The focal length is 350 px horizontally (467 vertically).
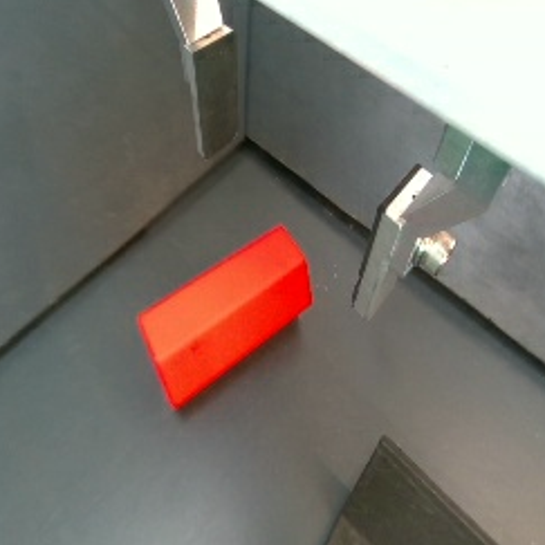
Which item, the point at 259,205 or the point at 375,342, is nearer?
the point at 375,342

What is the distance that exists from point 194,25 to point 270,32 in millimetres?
214

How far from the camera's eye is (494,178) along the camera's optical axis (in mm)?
91

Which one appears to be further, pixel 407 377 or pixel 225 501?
pixel 407 377

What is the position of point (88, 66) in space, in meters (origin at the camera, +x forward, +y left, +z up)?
(0.247, 0.132, 0.111)

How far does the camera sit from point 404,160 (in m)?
0.277

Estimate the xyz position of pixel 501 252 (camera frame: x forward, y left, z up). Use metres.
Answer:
(0.250, -0.161, 0.011)

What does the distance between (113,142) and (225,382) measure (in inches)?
6.21

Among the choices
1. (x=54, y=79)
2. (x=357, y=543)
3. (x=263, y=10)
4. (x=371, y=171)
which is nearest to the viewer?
(x=357, y=543)

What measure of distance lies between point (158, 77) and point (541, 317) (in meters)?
0.310

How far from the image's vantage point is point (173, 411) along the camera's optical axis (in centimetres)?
21.5

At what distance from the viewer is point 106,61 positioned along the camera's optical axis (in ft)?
0.835

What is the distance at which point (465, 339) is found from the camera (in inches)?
10.05

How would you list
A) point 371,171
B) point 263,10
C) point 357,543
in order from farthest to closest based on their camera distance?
1. point 263,10
2. point 371,171
3. point 357,543

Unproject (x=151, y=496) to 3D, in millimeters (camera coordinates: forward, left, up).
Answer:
(191, 67, -94)

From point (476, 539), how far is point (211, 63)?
0.643ft

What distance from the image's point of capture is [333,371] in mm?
236

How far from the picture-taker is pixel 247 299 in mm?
205

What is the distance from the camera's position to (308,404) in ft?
0.734

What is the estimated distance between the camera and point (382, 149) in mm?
284

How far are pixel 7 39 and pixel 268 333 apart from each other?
21.7 centimetres

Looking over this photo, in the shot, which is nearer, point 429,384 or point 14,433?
point 14,433

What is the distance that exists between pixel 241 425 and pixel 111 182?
163mm
